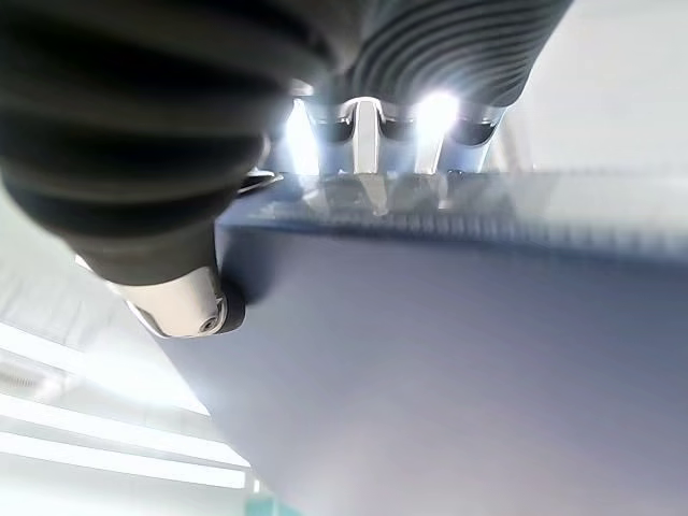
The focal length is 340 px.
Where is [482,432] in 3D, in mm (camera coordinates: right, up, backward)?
(57, -58, -126)

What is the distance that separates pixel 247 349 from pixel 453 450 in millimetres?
94

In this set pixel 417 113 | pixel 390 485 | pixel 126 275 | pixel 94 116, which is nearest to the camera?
pixel 94 116

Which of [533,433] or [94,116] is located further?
[533,433]

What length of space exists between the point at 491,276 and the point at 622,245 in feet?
0.083

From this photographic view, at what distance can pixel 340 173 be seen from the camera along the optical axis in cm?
11.7

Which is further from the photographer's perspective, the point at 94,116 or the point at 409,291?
the point at 409,291

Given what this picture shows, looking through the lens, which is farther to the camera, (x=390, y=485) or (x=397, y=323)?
(x=390, y=485)

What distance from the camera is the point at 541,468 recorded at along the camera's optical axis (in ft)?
0.405

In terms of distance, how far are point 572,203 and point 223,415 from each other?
197 millimetres

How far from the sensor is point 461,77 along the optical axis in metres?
0.092

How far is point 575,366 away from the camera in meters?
0.091

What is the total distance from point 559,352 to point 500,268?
0.104ft

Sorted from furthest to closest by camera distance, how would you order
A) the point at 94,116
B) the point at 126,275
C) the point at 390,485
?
the point at 390,485
the point at 126,275
the point at 94,116

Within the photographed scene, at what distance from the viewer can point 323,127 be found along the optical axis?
0.109 m

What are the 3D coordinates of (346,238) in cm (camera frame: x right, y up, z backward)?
(0.5, 0.9, -8.8)

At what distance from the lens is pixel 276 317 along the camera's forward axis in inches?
4.66

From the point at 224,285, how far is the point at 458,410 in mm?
94

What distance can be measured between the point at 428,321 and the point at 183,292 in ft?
0.228

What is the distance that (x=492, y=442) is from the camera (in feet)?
0.415

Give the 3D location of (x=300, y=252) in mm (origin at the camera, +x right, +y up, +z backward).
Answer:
(-8, 6, -96)

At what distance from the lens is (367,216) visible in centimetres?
8.8

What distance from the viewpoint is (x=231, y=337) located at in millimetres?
137
